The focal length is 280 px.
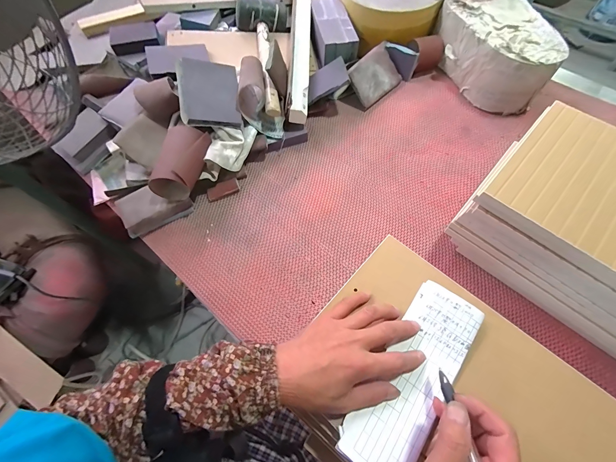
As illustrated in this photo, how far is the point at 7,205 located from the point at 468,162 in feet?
4.916

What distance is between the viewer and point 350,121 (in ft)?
2.034

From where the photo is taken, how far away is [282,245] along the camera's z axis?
0.509m

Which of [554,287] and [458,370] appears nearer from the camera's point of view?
[458,370]

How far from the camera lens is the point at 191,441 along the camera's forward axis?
29.0 cm

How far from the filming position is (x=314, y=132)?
0.611m

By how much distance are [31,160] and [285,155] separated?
107.1 cm

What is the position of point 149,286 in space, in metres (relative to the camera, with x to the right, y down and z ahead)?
(-0.633, 0.222, 1.123)

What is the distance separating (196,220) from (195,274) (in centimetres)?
10.5

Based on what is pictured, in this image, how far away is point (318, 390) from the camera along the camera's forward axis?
27.1cm

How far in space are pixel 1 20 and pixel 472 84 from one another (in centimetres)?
107.9

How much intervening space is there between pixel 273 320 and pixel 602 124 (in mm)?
784

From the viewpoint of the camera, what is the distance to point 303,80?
1.862ft

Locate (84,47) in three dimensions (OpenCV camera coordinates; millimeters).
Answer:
(-543, -447, 684)

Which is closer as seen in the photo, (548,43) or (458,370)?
(458,370)

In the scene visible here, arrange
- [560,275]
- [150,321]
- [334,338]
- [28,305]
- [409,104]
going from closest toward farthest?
[334,338]
[560,275]
[409,104]
[28,305]
[150,321]

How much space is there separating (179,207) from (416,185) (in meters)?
0.448

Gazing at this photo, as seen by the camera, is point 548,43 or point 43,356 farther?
point 43,356

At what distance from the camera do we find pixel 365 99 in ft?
2.027

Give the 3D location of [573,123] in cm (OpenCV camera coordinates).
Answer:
(56.2, -22.8, 59.6)

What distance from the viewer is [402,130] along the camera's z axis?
603 mm

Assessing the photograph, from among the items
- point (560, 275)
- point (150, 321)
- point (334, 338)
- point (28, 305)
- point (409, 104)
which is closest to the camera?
point (334, 338)

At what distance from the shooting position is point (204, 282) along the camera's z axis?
18.78 inches
